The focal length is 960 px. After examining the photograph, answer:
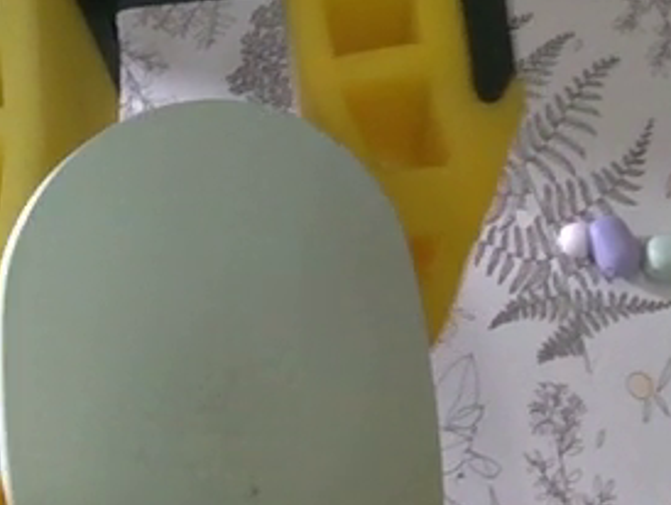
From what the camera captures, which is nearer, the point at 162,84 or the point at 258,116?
the point at 258,116

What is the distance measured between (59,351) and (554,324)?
0.259m

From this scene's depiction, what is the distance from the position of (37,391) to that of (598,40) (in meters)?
0.317

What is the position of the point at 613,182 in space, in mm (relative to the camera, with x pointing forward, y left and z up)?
(337, -99, 25)

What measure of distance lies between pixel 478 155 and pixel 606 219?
0.223 metres

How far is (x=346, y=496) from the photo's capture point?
0.288 feet

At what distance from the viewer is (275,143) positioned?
3.50 inches

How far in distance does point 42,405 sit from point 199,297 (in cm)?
1.6

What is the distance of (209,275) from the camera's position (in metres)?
0.086

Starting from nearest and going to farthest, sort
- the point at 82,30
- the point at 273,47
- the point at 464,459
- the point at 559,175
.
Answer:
1. the point at 82,30
2. the point at 464,459
3. the point at 559,175
4. the point at 273,47

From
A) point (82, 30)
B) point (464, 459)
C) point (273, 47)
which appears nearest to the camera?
point (82, 30)

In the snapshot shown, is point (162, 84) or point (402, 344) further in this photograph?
point (162, 84)

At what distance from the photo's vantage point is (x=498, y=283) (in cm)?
33.0

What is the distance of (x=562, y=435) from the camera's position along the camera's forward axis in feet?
1.018

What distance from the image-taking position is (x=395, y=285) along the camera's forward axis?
92 millimetres

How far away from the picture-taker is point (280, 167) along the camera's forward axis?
8.9 centimetres

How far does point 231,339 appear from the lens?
0.283ft

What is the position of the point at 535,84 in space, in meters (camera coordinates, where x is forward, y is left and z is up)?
(0.355, -0.075, 0.063)

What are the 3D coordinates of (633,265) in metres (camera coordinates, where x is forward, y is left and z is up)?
(0.319, -0.099, -0.004)

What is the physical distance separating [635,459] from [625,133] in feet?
0.376

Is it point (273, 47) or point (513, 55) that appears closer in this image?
point (513, 55)

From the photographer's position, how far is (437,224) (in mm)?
108

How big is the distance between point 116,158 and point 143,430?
2.4 cm
